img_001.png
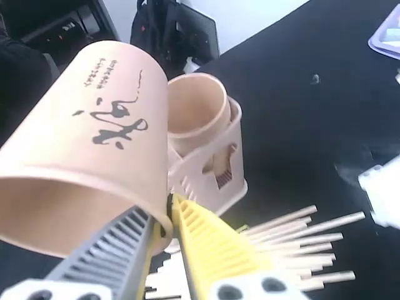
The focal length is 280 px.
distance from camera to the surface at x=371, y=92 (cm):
45.6
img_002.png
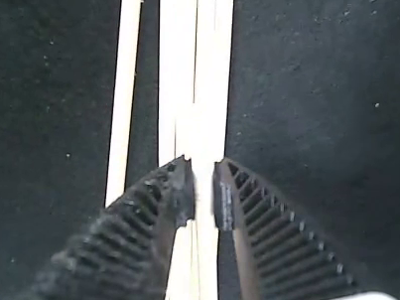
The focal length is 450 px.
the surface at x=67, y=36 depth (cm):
14.8
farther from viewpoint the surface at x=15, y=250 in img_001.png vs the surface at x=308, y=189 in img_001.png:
surface at x=15, y=250 in img_001.png
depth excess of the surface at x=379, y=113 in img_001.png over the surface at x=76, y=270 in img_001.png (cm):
35.0
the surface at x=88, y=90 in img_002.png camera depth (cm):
15.4
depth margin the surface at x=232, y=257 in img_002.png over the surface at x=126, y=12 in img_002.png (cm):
2.9
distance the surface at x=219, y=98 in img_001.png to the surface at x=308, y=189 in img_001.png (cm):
19.6
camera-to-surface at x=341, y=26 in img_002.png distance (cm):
14.8
